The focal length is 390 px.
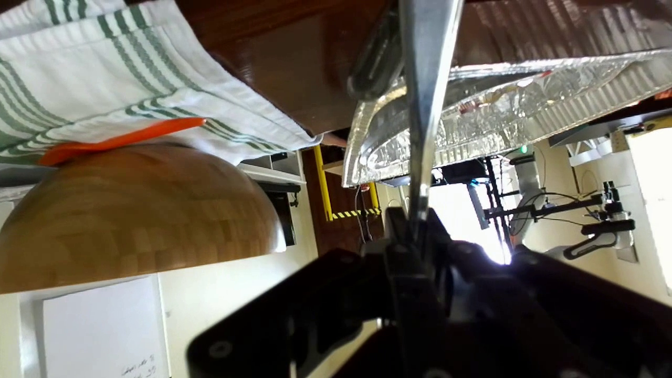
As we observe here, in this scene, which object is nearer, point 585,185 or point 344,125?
point 344,125

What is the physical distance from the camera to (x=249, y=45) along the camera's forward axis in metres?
0.265

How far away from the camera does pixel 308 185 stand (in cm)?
370.0

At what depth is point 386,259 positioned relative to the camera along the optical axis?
122mm

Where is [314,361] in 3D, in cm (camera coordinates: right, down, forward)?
(-0.7, 4.8, 10.7)

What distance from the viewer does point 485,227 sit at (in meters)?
2.107

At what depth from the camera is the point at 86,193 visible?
1.025 ft

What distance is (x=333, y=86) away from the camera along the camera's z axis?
1.173ft

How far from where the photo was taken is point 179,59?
0.861ft

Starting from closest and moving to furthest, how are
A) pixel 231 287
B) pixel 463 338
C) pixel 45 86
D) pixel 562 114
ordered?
1. pixel 463 338
2. pixel 45 86
3. pixel 562 114
4. pixel 231 287

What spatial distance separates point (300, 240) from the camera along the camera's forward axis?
11.487ft

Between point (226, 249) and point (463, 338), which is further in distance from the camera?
point (226, 249)

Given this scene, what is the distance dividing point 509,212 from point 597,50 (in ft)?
4.965

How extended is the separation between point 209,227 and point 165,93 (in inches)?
4.49

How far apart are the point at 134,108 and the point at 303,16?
148 mm

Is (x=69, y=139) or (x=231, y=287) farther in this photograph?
(x=231, y=287)

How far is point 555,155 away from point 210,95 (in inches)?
141.12

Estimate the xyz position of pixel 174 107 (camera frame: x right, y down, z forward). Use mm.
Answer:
(-128, -65, 301)

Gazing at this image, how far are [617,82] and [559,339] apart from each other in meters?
0.344

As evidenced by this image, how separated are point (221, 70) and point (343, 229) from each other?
336.2 centimetres

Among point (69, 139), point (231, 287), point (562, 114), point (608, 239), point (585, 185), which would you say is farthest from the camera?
point (585, 185)

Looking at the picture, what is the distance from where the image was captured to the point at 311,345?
0.345 feet

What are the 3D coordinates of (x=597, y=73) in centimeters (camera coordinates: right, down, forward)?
(22.1, -10.0, 32.9)
